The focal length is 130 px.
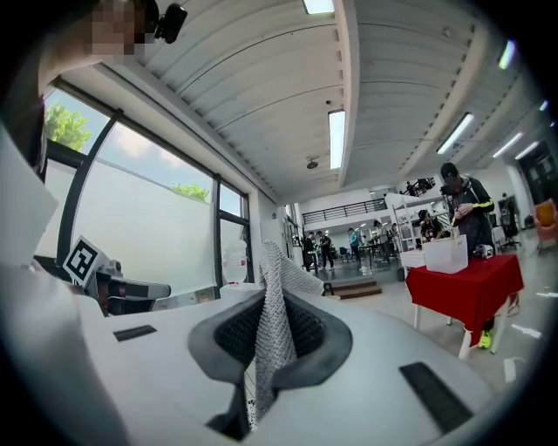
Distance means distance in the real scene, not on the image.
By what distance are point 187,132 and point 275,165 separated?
1.698 meters

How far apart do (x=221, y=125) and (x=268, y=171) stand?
136.7 cm

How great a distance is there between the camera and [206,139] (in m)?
1.465

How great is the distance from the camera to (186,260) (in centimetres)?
138.9

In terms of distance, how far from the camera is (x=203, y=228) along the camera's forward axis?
172.4 centimetres

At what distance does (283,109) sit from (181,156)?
1481 millimetres

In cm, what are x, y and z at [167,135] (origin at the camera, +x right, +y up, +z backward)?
(-130.5, 108.4, -112.8)

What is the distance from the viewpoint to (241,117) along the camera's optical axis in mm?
1416

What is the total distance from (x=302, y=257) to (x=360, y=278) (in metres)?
1.600

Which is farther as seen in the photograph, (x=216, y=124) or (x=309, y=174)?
(x=309, y=174)

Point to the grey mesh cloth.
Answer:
(273, 318)

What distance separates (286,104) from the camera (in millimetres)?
1312

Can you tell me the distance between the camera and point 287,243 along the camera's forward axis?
273.9 cm

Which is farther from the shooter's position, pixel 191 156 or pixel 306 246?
pixel 306 246

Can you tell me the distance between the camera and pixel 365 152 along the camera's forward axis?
7.266 feet

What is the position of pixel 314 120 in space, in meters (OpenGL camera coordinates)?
(0.543, 1.508, -1.563)

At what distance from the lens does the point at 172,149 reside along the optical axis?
129.0 cm

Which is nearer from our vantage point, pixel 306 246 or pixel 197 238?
pixel 197 238
